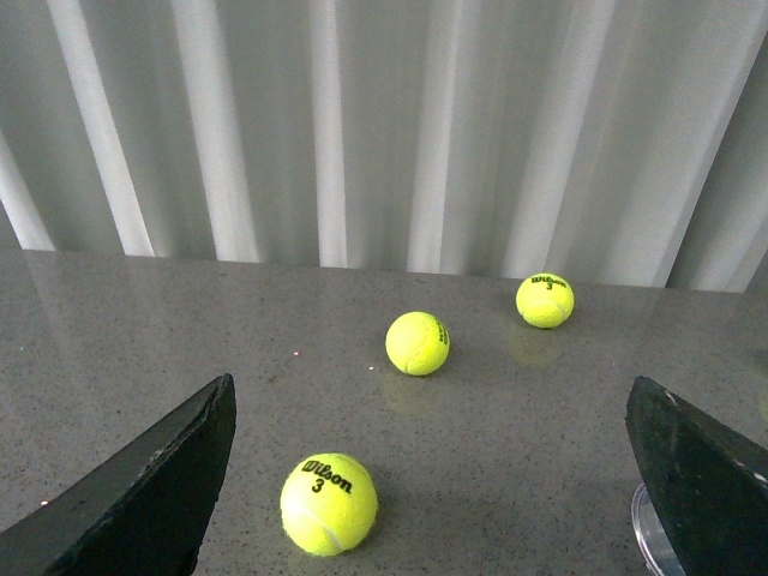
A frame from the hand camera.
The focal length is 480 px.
Query: What's the actual width across the yellow-green ball near (545,294)?
(1) 6.8 cm
(2) 4.8 cm
Result: 1
Query: What distance separates the yellow-green ball near (545,294) from the camera?
(1) 21.6 cm
(2) 35.3 cm
(3) 57.4 cm
Result: 3
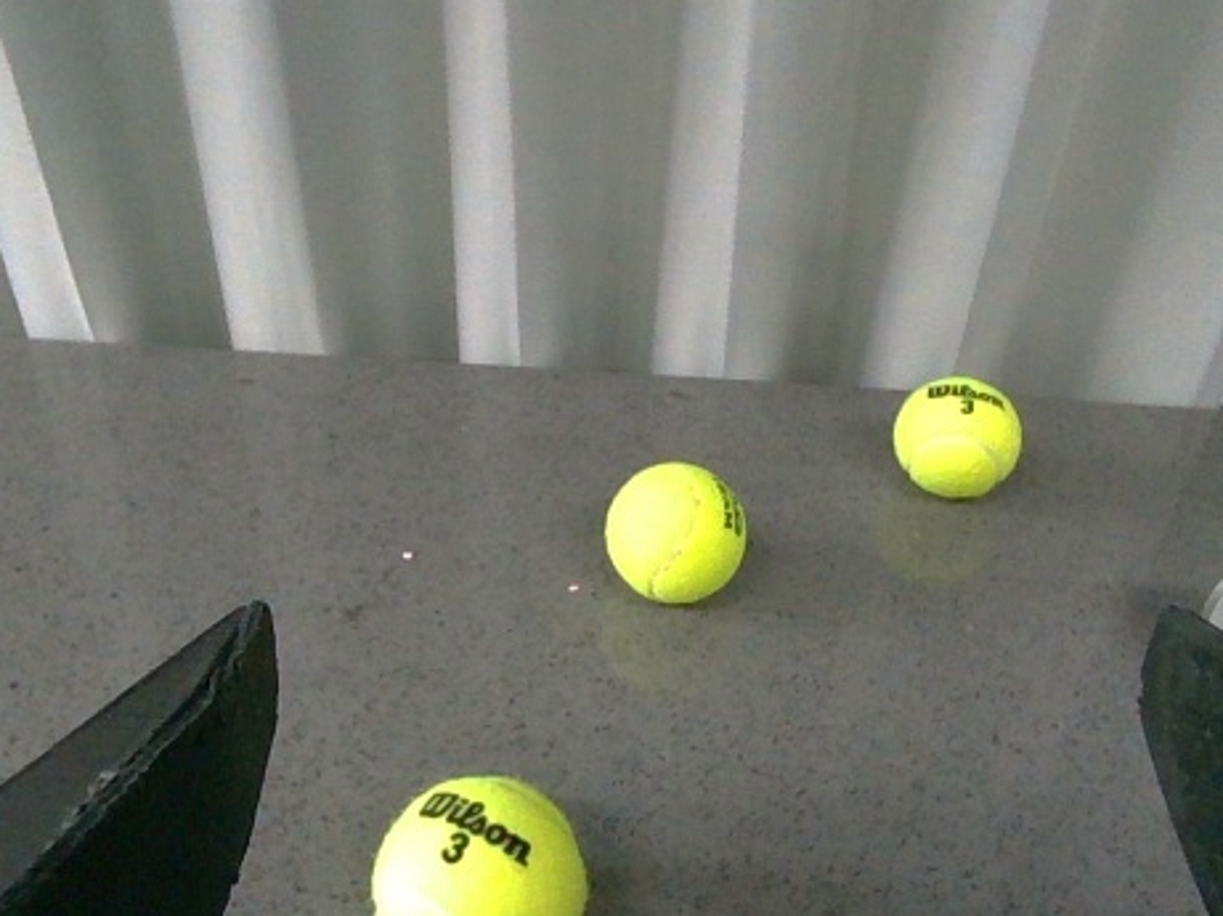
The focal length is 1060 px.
Query: What distance separates the yellow-green ball near (956,426) from the camera?
(1) 57.4 cm
(2) 36.8 cm
(3) 89.5 cm
(4) 139.6 cm
Result: 1
